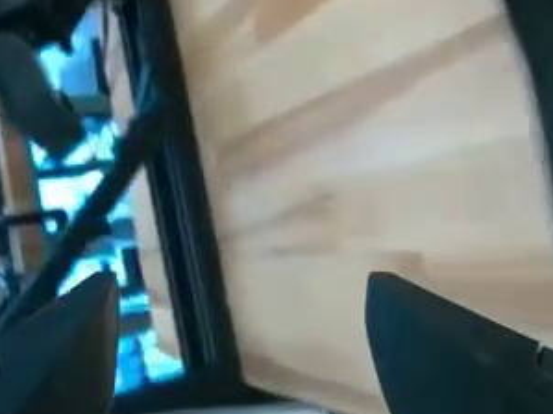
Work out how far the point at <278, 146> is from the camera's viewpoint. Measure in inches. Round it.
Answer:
Around 14 inches
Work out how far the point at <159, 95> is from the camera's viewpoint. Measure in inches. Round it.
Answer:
Around 18 inches
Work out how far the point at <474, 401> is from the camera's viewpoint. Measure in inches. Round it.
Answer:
Around 3 inches
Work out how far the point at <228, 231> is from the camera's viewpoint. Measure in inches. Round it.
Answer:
Around 18 inches
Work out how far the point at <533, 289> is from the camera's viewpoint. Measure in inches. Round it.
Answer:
Around 9 inches
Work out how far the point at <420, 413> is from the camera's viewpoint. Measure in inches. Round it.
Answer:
Around 4 inches
